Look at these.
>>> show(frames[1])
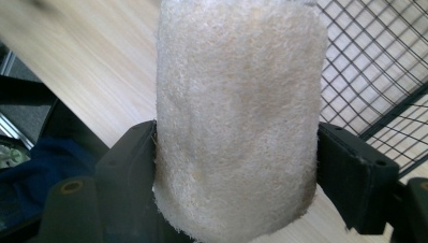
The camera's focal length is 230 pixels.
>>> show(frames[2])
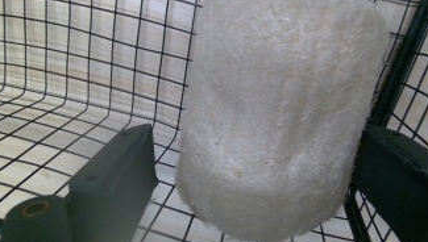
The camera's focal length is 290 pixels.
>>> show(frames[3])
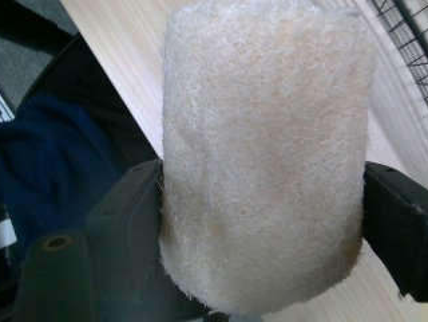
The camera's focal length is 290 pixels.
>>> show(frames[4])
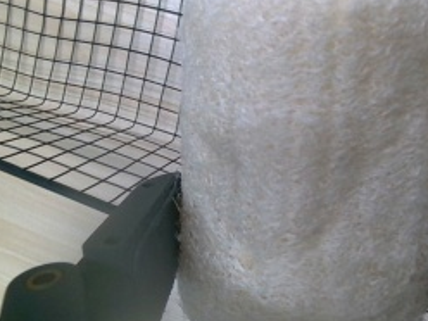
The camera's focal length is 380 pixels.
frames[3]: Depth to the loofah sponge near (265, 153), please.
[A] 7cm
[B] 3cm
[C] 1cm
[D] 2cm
[A]
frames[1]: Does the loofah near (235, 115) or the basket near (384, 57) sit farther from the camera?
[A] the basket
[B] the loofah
[A]
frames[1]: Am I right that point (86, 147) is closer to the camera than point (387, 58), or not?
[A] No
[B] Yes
[A]
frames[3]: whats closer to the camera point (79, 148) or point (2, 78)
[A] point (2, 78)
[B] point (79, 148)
[B]
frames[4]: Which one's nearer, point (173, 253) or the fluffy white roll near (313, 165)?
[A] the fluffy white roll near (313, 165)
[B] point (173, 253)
[A]
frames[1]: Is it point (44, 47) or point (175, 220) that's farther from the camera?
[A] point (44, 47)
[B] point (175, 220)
[A]
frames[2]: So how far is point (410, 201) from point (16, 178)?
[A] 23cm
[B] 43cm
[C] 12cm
[A]
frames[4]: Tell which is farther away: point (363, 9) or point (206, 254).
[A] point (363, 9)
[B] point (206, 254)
[B]
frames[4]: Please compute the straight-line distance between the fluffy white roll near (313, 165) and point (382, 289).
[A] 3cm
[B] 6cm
[A]
